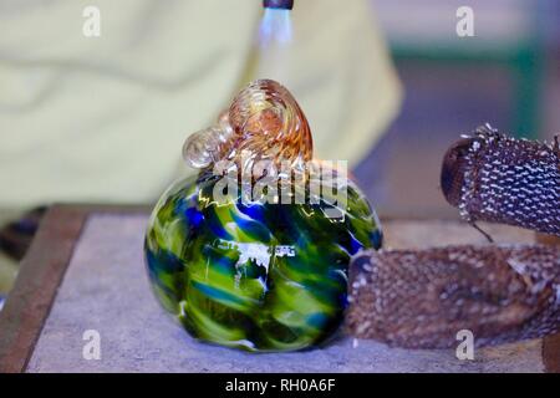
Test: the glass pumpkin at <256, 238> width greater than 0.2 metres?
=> No.
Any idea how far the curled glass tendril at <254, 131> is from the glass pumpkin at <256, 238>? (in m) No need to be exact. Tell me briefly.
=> Estimated: 0.06 metres.
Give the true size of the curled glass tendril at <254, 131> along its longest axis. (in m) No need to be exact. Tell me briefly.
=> 0.06 metres or so.
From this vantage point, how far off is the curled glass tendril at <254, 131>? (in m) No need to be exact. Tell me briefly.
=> Estimated at 0.88 metres.
